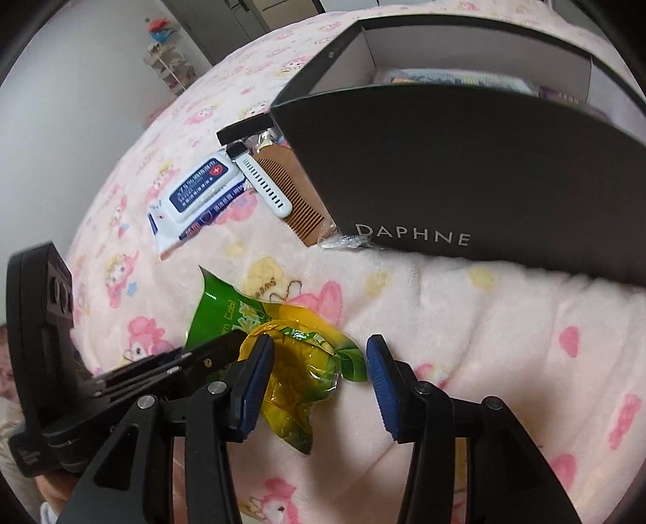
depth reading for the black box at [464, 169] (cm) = 8.1
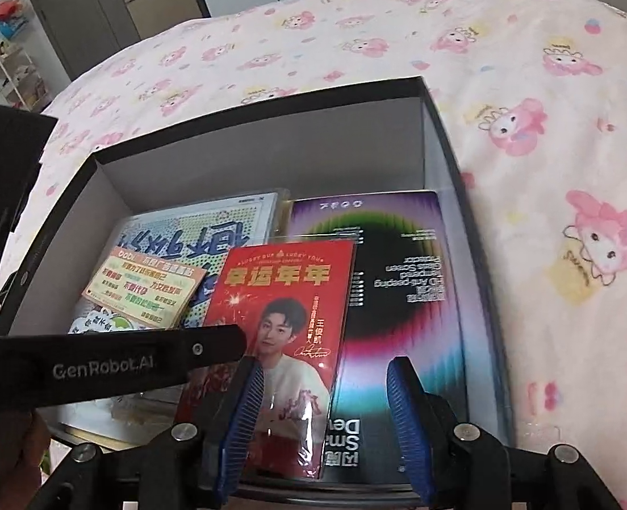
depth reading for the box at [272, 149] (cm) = 25.6
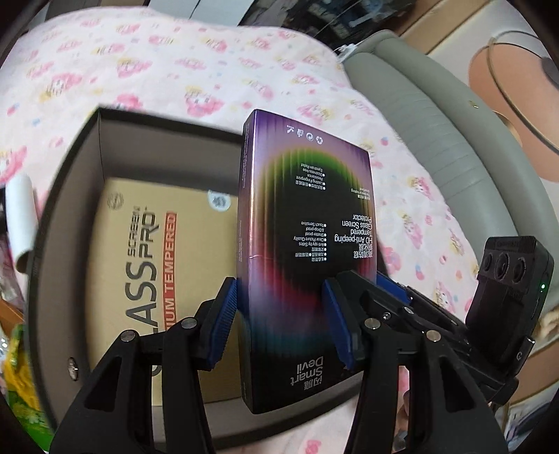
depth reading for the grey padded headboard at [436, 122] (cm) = 57.9
